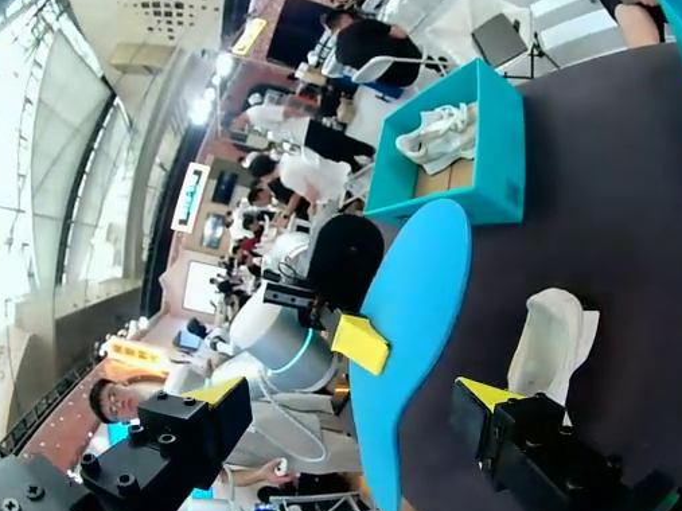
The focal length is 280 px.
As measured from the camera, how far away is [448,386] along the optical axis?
48.8 cm

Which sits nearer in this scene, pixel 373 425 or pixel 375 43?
pixel 373 425

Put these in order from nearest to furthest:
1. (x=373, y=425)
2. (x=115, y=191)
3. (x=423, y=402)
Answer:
(x=373, y=425) → (x=423, y=402) → (x=115, y=191)

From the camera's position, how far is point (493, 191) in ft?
1.267

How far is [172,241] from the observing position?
20.680ft

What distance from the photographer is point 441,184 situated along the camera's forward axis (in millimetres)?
653

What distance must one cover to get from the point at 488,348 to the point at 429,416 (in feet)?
0.669

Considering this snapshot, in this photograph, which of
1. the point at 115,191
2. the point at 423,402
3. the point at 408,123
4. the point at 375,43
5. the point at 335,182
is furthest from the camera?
the point at 115,191

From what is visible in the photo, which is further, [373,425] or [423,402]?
[423,402]

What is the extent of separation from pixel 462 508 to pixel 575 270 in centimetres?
46.7

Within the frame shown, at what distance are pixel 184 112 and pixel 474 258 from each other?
7.265 meters

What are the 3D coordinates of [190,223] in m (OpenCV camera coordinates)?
(-3.784, -0.857, 6.400)

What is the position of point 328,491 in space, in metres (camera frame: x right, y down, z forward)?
(-0.127, 1.980, 1.780)

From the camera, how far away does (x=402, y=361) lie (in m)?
0.147

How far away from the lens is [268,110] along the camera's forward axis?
246.8cm

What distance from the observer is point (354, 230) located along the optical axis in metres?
0.261

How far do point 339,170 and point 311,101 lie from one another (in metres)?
3.568

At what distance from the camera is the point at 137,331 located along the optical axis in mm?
5069

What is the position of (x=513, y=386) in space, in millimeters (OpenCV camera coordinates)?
(210, 156, 272)

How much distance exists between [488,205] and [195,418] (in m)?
0.462

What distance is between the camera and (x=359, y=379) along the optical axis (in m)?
0.186

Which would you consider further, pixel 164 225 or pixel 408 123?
pixel 164 225

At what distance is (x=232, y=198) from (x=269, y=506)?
21.170 ft
